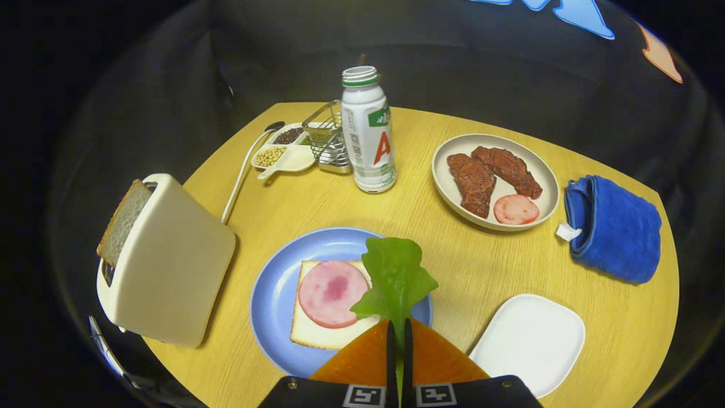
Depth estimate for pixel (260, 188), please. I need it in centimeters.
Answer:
about 41.4 cm
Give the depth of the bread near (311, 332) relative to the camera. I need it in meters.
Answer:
about 0.201 m
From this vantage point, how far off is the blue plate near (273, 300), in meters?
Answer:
about 0.245 m
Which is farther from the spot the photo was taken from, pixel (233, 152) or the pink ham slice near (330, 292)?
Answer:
pixel (233, 152)
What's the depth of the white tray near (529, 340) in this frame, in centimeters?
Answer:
about 16.1 cm
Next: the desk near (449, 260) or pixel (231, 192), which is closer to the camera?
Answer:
the desk near (449, 260)
